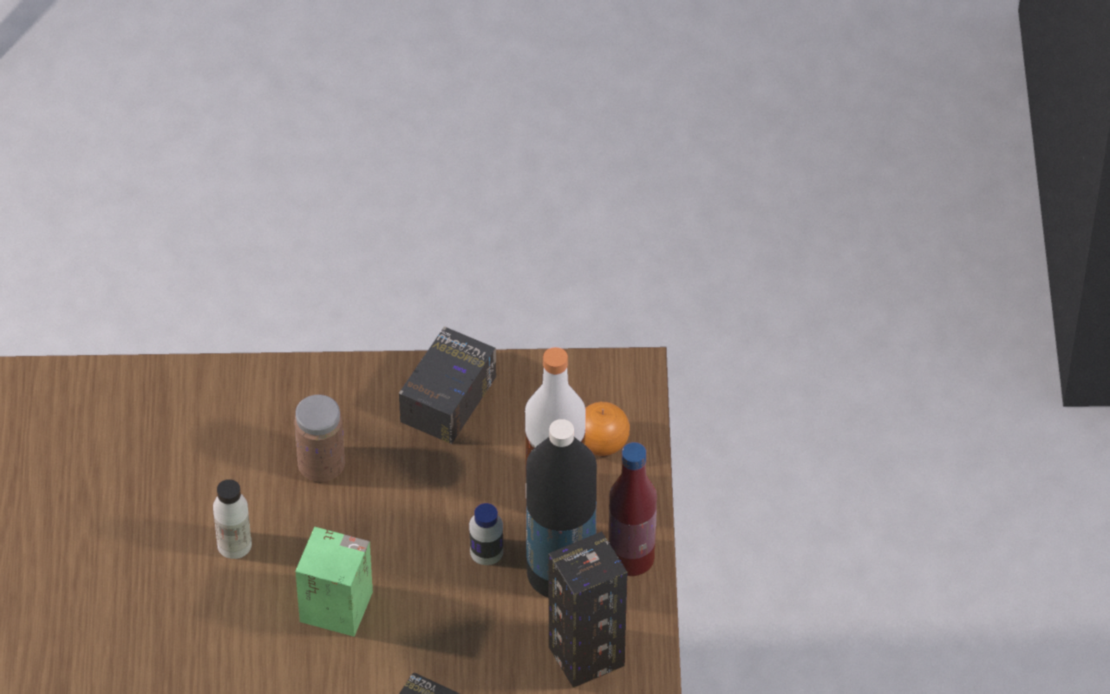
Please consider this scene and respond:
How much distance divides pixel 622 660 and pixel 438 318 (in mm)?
1452

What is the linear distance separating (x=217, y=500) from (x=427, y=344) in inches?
51.99

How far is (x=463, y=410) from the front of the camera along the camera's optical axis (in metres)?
5.472

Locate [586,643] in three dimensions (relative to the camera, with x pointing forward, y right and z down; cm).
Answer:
(518.6, 3.9, 36.7)

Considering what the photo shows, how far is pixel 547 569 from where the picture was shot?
5285mm

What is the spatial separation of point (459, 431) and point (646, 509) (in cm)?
35.3

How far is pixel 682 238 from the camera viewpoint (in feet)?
22.036

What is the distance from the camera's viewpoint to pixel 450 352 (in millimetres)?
5490

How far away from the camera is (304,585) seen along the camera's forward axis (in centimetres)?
524.0

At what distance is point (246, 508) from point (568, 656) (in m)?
0.457

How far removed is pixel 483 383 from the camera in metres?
5.507

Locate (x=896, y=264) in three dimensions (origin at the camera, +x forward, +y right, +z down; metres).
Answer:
(6.685, 0.546, -0.132)

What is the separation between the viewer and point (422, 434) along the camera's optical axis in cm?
549.2

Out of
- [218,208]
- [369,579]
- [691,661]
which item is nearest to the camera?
[369,579]

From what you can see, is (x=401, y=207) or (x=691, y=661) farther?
(x=401, y=207)

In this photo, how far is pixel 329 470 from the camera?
5423mm

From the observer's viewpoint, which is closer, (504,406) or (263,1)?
(504,406)

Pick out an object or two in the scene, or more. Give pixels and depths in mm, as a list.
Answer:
- box (587, 609): 5126 mm
- bottle (231, 520): 5305 mm
